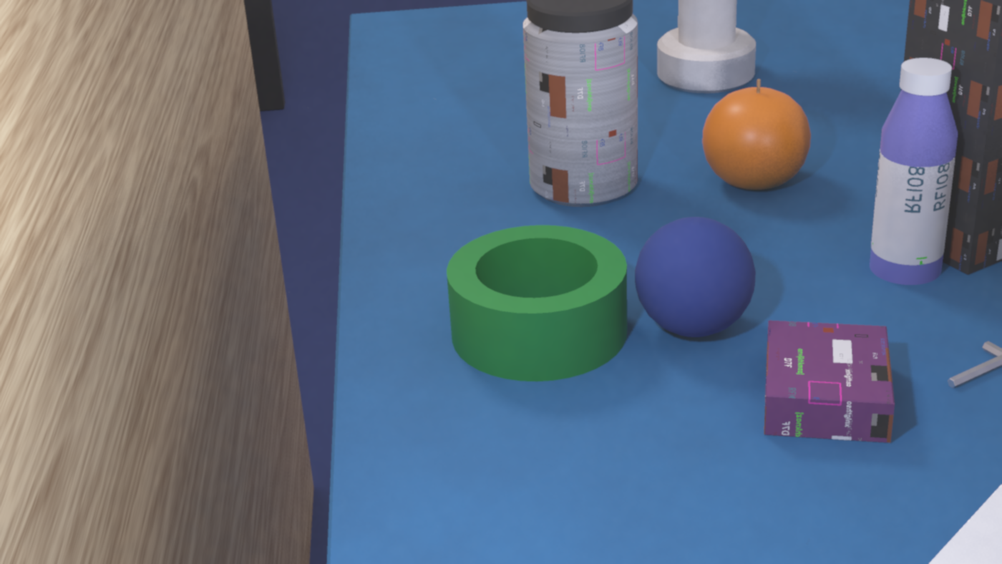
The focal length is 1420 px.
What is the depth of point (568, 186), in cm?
104.0
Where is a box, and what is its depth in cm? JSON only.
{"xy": [829, 381], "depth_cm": 79.1}
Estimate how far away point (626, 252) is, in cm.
98.9
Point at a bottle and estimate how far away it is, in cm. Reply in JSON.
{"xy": [915, 177], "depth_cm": 89.3}
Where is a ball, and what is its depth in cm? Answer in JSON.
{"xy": [695, 276], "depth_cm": 84.3}
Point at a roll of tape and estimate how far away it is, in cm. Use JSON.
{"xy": [537, 323], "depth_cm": 83.4}
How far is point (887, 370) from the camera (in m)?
0.80
